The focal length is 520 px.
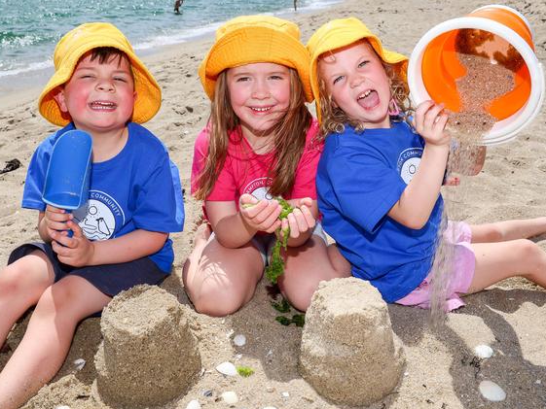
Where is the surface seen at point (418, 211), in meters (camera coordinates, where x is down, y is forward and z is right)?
(0.03, 2.13, 0.59)

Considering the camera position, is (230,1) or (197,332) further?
(230,1)

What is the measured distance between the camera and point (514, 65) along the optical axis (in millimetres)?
2137

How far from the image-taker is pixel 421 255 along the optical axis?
2.45m

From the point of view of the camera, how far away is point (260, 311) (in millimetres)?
2518

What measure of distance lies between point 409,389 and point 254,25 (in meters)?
1.68

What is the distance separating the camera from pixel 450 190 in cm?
247

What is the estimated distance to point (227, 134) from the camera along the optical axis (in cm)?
261

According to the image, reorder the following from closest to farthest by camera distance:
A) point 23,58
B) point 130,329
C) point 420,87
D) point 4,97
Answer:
point 130,329
point 420,87
point 4,97
point 23,58

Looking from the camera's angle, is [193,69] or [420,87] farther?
[193,69]

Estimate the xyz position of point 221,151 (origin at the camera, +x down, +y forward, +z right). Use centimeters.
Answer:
(-27, 257, -26)

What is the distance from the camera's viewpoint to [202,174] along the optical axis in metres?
2.59

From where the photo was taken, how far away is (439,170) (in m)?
2.06

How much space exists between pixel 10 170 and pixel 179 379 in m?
3.01

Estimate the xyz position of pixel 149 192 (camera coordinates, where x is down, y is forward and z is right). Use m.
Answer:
(-0.06, 2.46, -0.59)

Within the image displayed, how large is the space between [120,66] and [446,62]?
150 centimetres

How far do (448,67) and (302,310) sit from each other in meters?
1.29

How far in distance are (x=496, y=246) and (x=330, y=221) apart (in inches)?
33.1

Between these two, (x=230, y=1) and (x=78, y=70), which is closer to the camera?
(x=78, y=70)

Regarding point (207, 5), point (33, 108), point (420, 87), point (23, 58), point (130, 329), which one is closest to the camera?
point (130, 329)

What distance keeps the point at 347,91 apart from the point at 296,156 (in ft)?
1.34

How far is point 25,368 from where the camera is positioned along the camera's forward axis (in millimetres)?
1960

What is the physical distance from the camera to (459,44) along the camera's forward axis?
226cm
